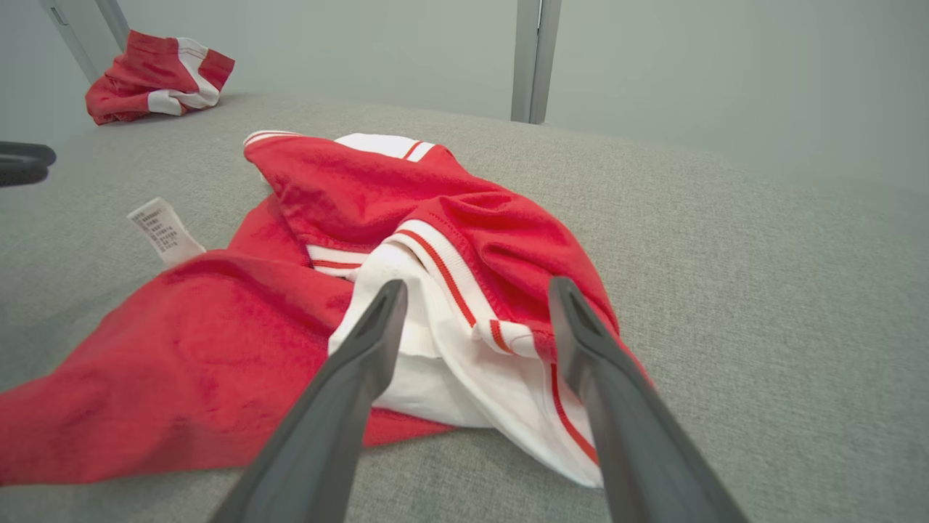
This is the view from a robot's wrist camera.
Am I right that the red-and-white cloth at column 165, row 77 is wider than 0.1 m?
nope

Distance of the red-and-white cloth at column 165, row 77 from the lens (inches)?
approximately 15 in

